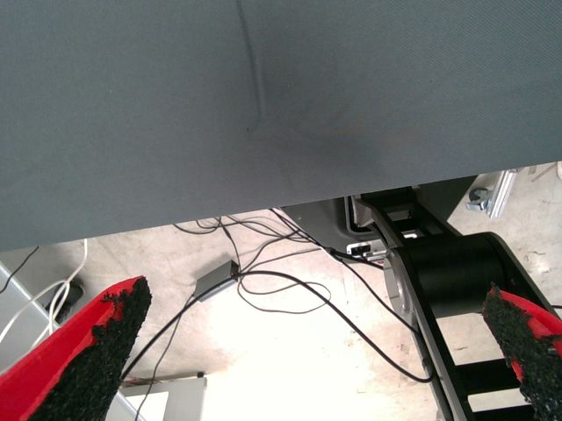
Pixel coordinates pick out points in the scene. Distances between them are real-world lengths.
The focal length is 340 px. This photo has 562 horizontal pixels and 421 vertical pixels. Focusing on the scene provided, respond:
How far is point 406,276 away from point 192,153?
0.404m

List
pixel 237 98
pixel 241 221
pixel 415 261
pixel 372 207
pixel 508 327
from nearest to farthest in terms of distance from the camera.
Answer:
pixel 508 327, pixel 237 98, pixel 415 261, pixel 372 207, pixel 241 221

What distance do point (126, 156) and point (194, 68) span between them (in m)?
0.078

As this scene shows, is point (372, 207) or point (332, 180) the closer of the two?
point (332, 180)

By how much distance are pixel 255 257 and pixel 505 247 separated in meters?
1.117

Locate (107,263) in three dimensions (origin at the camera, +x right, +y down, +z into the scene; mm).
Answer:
(-802, 217, 1524)

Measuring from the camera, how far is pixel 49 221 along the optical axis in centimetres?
26.2

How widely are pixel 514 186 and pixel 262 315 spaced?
121.3cm

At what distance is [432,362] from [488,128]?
35.9 cm

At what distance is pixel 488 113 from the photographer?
8.95 inches

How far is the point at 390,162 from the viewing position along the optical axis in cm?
24.6

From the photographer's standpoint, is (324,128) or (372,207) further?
(372,207)

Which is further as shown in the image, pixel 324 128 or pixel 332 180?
pixel 332 180

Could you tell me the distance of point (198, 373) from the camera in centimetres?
193.5

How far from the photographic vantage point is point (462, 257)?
530mm

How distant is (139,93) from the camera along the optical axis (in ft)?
0.682

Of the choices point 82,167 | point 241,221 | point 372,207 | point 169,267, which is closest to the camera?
point 82,167

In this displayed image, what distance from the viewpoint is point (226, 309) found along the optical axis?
1.644m

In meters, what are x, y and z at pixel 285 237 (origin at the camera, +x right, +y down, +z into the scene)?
(-0.004, 0.094, 1.457)

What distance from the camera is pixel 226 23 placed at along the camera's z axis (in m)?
0.188

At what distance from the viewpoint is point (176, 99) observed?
211 mm

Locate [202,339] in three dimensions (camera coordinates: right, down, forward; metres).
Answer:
(-0.437, 0.647, 1.769)

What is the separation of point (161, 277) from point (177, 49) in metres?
1.538
